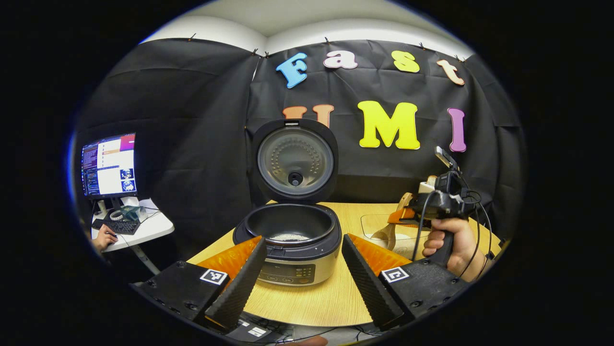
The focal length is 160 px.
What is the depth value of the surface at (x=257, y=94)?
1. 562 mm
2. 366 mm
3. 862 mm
3

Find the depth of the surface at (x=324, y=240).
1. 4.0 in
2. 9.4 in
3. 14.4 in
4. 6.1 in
2

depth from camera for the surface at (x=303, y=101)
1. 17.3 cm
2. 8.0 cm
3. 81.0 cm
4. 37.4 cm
3

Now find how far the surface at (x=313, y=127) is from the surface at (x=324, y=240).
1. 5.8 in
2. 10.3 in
2

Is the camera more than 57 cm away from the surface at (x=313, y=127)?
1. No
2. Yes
1

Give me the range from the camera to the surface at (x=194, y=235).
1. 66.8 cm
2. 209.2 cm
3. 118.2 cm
1

